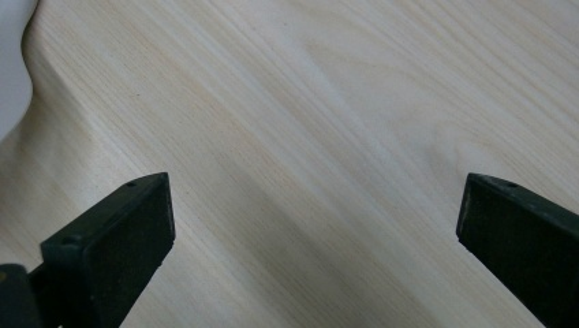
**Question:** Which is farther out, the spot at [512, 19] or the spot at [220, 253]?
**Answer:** The spot at [512, 19].

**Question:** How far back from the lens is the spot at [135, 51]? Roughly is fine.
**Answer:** 15 cm.

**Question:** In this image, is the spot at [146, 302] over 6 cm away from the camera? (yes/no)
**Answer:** Yes.

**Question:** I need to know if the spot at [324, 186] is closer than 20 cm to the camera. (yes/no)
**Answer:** Yes.

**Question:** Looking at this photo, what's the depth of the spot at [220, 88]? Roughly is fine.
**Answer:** 15 cm.

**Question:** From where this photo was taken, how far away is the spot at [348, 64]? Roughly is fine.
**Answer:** 15 cm.

